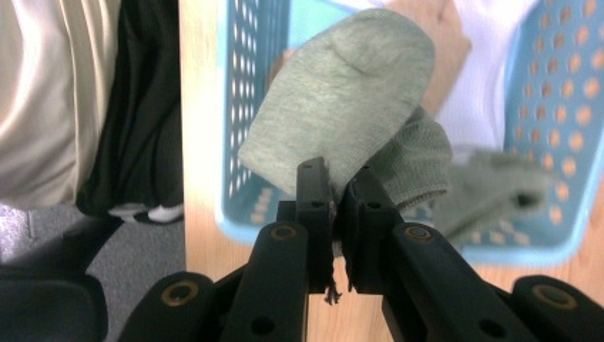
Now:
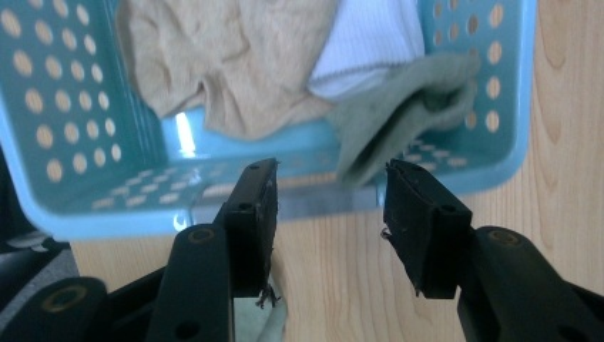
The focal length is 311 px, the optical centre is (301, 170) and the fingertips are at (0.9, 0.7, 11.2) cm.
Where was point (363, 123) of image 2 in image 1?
[458, 197]
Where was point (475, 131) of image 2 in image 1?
[539, 217]
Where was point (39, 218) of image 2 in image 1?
[223, 224]
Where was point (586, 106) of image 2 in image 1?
out of view
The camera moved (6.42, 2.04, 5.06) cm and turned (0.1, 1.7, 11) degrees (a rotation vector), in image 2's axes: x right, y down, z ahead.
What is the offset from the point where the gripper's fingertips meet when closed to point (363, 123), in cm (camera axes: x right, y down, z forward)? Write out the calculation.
Same point in image 1: (458, 197)
Lens distortion: small
With the camera's turn undone = (458, 197) rotated by (-0.1, -1.7, -11) degrees = (449, 168)
Shift in x = 449 - 363 = 86 px
Pixels from centre = 449 - 301 = 148 px
Depth = (focal length * move right - pixels from centre * move ahead) / shift = (311 * 6.42 - 148 * 5.06) / 86 = (1996.62 - 748.88) / 86 = 1247.74 / 86 = 14.5 cm
Right of the camera = (x - centre x) * depth / focal length = (363 - 301) * 14.5 / 311 = 2.9 cm
Down from the camera = (y - centre y) * depth / focal length = (123 - 170) * 14.5 / 311 = -2.2 cm
Offset = (right, down, depth) - fingertips = (2.9, -2.2, 14.5) - (0.9, 0.7, 11.2) = (2.0, -2.9, 3.3) cm
Would the fingertips close on that exact spot? no
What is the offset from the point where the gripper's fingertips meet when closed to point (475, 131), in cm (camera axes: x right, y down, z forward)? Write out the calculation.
Same point in image 1: (539, 217)
Lens distortion: small
With the camera's turn undone = (539, 217) rotated by (-0.1, -1.7, -11) degrees = (529, 172)
Shift in x = 529 - 475 = 54 px
Pixels from centre = 529 - 301 = 228 px
Depth = (focal length * move right - pixels from centre * move ahead) / shift = (311 * 6.42 - 228 * 5.06) / 54 = (1996.62 - 1153.68) / 54 = 842.94 / 54 = 15.6 cm
Right of the camera = (x - centre x) * depth / focal length = (475 - 301) * 15.6 / 311 = 8.7 cm
Down from the camera = (y - centre y) * depth / focal length = (131 - 170) * 15.6 / 311 = -2.0 cm
Offset = (right, down, depth) - fingertips = (8.7, -2.0, 15.6) - (0.9, 0.7, 11.2) = (7.8, -2.7, 4.4) cm
Would the fingertips close on that exact spot? no
